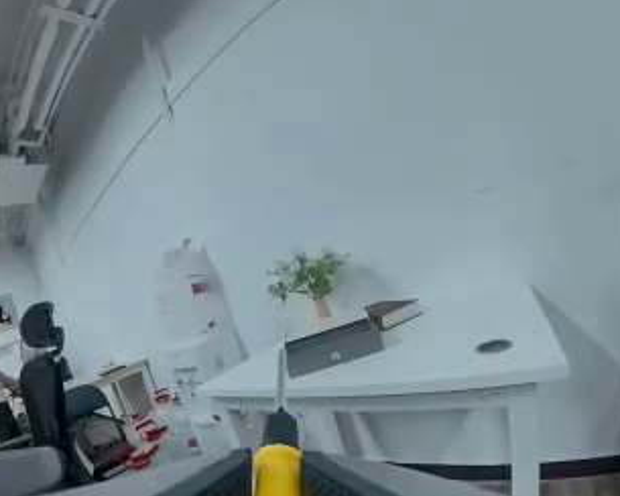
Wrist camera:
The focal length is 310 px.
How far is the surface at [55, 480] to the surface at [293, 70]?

56.7 inches.

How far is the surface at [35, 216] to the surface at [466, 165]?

207.3 inches.

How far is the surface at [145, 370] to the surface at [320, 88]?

94.9 inches.

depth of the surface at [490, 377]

16.7 inches.

